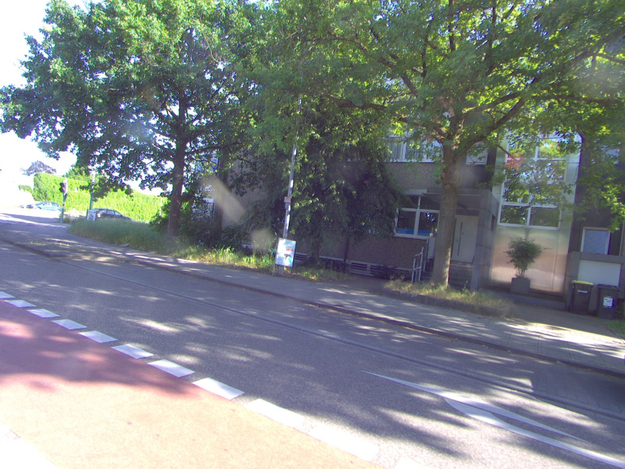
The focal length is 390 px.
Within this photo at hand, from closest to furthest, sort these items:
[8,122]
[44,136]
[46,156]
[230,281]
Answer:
[230,281] < [8,122] < [44,136] < [46,156]

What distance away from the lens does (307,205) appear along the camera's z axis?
14810mm

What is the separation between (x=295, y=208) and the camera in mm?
14395

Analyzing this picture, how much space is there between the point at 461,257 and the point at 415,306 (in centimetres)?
1014

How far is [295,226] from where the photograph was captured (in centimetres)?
1480

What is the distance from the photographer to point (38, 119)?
14.1 metres

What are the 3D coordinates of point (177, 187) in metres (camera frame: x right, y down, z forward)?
(-6.04, -2.03, 17.24)

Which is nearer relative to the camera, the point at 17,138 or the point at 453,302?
the point at 453,302

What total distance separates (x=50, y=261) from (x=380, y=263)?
14.7 metres

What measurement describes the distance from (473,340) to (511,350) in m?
0.66

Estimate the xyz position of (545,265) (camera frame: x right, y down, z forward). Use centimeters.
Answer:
(997, 127, 1663)

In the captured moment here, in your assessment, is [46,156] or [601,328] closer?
[601,328]

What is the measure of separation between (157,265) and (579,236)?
16955 mm

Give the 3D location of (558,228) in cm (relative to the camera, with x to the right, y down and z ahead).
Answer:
(1314, -31, 2085)

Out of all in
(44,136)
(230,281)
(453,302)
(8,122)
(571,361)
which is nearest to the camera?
(571,361)

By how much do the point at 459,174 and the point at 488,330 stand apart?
465 centimetres

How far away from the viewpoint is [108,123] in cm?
1541

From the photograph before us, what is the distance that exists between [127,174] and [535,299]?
19006mm

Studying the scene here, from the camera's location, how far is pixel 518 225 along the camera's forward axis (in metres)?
17.4

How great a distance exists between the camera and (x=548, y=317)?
437 inches

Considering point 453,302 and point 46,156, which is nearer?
point 453,302

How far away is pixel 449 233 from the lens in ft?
36.7

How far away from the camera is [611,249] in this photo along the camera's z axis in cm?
1601
